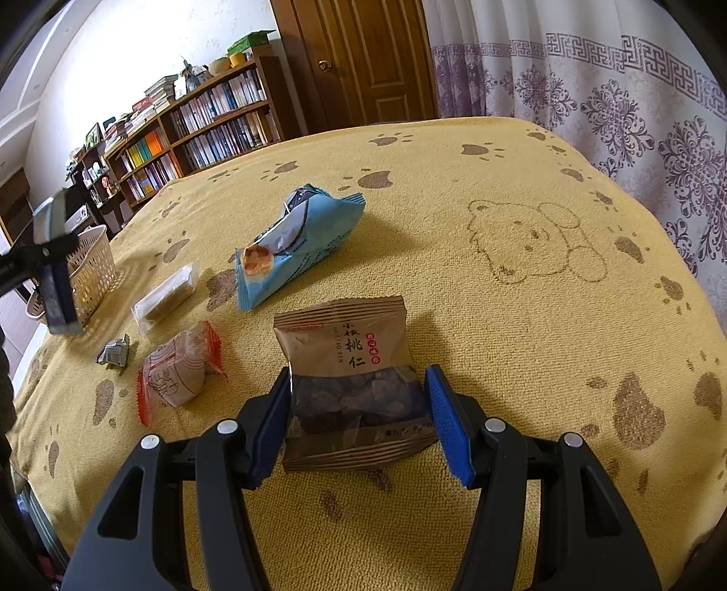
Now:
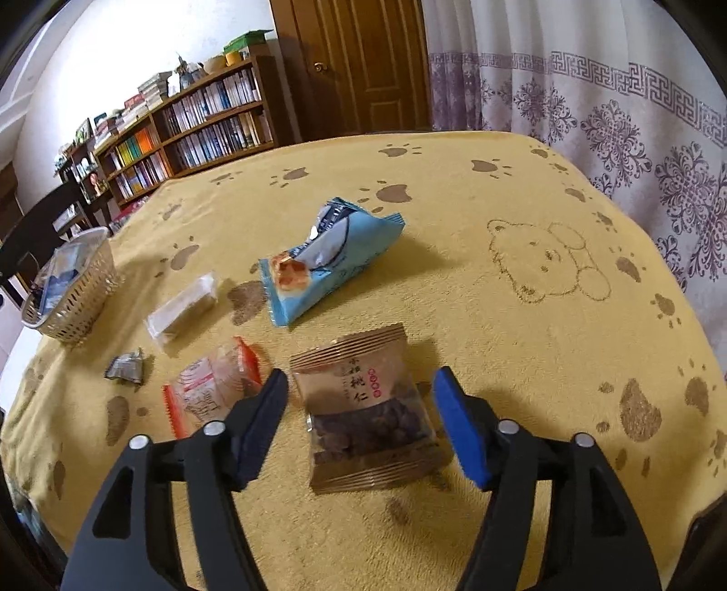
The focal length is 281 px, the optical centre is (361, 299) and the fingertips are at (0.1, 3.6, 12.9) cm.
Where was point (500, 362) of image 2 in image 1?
[465, 349]
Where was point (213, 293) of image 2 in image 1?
[191, 282]
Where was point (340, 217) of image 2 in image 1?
[301, 201]
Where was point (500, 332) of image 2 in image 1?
[468, 315]
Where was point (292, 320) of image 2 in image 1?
[256, 304]
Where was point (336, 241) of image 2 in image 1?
[295, 224]
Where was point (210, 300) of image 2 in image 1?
[188, 288]
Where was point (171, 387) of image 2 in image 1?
[143, 368]
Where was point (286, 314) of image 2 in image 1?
[250, 299]
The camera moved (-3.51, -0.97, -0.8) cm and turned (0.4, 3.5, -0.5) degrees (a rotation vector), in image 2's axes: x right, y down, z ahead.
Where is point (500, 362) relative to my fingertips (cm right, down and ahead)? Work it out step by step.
Same point in image 1: (465, 349)
Lens distortion: too large to triangulate
Depth: about 14.0 cm
Right of the camera: about 7.7 cm
Down from the camera: about 3.5 cm
Offset = (right, down, depth) - fingertips = (7.7, 3.5, 14.0) - (0.1, 3.6, 12.9) = (7.6, -0.1, 1.1) cm
Would the fingertips close on that exact spot? no
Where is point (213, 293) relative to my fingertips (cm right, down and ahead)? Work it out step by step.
Same point in image 1: (191, 282)
Lens distortion: too large to triangulate
Depth: about 19.6 cm
Right of the camera: about -11.5 cm
Down from the camera: about -0.4 cm
Offset = (right, down, depth) - fingertips = (-11.5, -0.4, 19.6) - (0.1, 3.6, 12.9) = (-11.6, -4.0, 6.7) cm
Would the fingertips close on that exact spot? no
